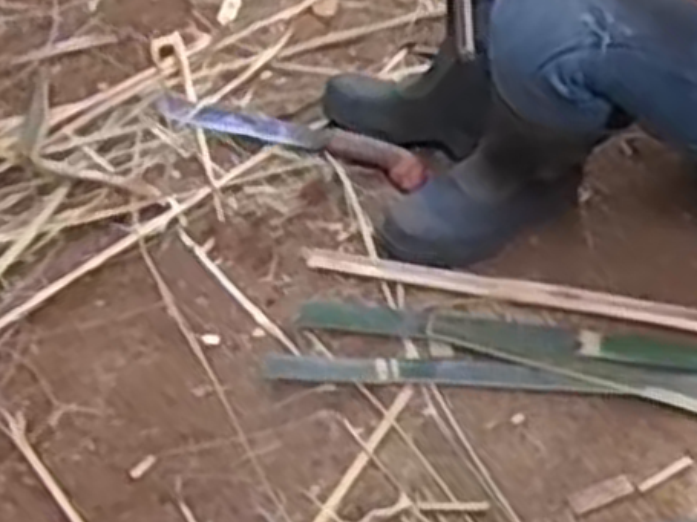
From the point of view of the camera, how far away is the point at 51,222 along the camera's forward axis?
1376mm

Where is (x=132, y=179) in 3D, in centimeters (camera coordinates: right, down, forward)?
(-25.9, -9.8, 143.0)

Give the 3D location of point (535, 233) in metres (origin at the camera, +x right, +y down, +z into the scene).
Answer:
(0.218, -0.032, 1.361)

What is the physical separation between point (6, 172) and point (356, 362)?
0.523m

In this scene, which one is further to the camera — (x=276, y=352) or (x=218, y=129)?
(x=218, y=129)

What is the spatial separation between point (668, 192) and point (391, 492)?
0.570 meters

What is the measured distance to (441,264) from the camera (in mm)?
1353

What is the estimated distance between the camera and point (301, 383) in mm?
1208

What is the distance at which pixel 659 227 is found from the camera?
1388mm

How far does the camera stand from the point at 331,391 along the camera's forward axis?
1.198 metres

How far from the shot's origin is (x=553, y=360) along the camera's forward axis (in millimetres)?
1192

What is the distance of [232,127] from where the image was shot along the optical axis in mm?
1491

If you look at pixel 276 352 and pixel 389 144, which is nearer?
pixel 276 352

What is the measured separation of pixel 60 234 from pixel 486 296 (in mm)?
490

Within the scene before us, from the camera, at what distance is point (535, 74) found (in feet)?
3.246

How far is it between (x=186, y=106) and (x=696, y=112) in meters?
0.697

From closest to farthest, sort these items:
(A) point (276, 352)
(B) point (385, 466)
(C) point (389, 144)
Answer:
(B) point (385, 466) < (A) point (276, 352) < (C) point (389, 144)

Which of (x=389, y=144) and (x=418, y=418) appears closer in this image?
(x=418, y=418)

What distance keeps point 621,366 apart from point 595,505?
0.540 feet

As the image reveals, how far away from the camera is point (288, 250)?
4.384ft

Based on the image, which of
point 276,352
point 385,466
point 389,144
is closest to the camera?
point 385,466

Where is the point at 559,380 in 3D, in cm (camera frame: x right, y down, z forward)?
(21.2, 12.0, 117.7)

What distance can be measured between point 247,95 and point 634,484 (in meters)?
0.748
